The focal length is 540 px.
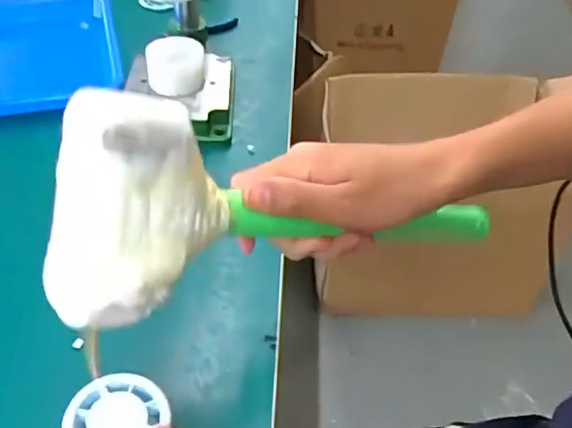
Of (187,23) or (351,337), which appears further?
(351,337)

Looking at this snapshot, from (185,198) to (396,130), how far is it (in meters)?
1.154

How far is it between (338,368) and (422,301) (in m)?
0.255

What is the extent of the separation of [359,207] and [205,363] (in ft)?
0.544

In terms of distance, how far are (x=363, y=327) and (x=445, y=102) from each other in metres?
0.563

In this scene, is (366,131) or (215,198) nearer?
(215,198)

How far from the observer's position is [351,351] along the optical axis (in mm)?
1296

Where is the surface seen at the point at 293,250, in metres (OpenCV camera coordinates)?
(0.004, 0.023, 0.347)

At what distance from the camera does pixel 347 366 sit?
1296 millimetres

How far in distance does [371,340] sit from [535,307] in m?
0.377

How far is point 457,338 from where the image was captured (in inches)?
50.81

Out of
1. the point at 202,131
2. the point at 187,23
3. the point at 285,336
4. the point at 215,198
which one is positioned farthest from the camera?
the point at 285,336

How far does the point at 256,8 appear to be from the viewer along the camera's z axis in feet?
2.612

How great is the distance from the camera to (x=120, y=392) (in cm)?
30.3

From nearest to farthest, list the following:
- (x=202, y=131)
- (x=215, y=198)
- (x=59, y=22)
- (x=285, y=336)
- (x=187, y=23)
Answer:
(x=215, y=198) < (x=202, y=131) < (x=187, y=23) < (x=59, y=22) < (x=285, y=336)

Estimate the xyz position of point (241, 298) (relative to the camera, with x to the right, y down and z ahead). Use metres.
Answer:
(-0.035, 0.066, 0.422)

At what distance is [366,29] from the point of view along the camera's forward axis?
178.4 cm

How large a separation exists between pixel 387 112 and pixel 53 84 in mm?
809

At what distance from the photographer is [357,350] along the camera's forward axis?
1297 millimetres

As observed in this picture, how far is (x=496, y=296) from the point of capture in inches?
50.33

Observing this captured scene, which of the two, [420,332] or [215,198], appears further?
[420,332]

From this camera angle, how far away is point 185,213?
0.847ft

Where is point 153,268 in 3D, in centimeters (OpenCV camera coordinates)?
(-6.4, 2.6, 25.8)
